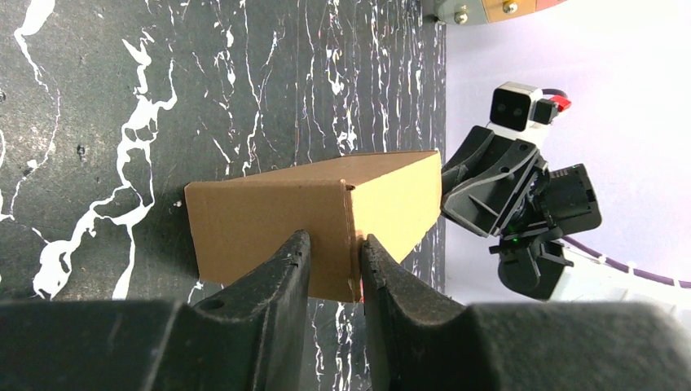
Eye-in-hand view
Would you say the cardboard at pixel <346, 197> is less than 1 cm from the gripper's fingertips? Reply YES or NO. NO
